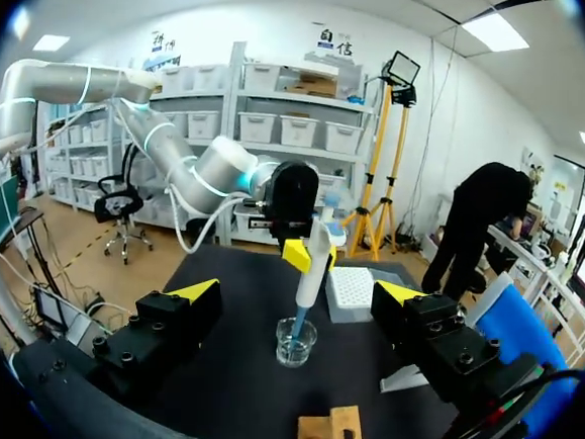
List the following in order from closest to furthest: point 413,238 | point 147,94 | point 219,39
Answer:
point 147,94, point 219,39, point 413,238

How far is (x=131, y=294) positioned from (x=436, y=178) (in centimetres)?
325.3

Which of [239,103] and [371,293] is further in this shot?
[239,103]

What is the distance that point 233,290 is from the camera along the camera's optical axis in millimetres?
481

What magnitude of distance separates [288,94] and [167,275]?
1.672m

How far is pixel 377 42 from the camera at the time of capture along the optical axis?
154.2 centimetres

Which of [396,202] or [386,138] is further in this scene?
[396,202]

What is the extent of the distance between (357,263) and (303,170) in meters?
0.445

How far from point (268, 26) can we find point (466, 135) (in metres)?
2.680

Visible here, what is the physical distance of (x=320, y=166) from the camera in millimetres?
2015

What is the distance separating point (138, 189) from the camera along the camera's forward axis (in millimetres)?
1879

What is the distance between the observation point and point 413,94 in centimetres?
131.2

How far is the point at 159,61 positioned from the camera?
1590 mm

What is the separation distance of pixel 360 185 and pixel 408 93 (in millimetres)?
1031

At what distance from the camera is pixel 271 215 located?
1.007ft

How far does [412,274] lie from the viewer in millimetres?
1821

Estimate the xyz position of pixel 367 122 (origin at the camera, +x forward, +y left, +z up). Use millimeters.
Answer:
(1778, -704, 905)

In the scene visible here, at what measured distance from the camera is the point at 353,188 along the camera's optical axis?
2080 millimetres

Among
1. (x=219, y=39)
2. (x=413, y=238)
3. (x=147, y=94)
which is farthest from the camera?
(x=413, y=238)

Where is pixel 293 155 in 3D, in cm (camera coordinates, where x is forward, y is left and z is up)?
(194.7, -0.8, 60.3)

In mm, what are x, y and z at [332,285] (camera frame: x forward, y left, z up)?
(452, -89, -147)

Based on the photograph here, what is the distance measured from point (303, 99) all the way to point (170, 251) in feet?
5.615

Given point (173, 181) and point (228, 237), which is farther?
point (228, 237)
